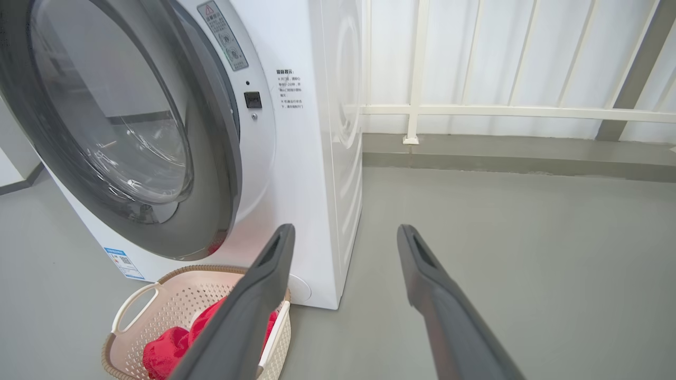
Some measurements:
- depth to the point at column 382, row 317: 0.54 m
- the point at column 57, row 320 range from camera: 0.59 m
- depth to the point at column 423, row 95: 1.08 m
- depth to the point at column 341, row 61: 0.41 m
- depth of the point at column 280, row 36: 0.29 m
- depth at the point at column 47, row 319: 0.59 m
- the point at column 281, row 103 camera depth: 0.33 m
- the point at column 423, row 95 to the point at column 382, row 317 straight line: 0.90 m
